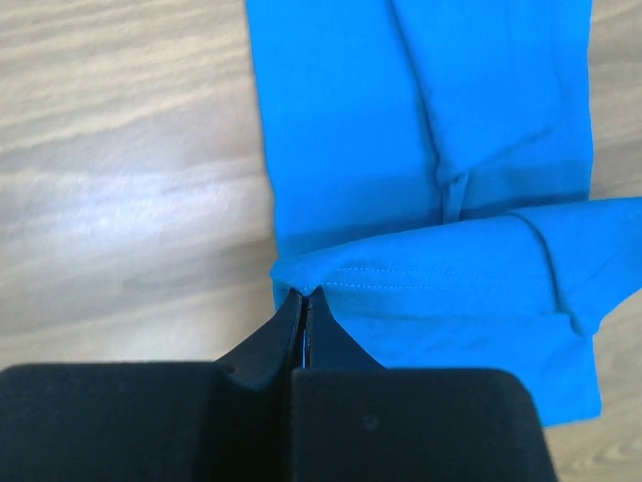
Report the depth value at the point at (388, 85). 20.8 cm
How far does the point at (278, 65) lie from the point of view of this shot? 20.0 cm
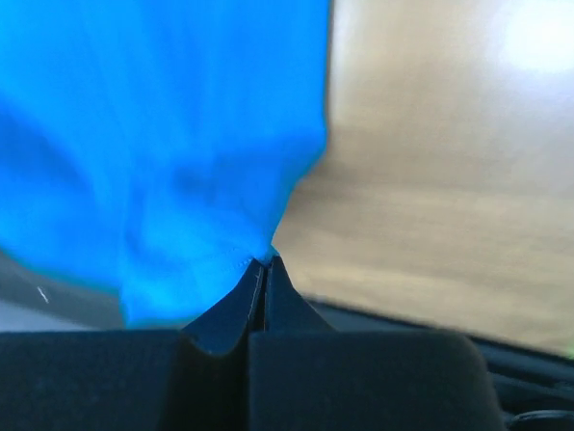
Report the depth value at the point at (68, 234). 24.4 cm
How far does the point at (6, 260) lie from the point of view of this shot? 33.6 cm
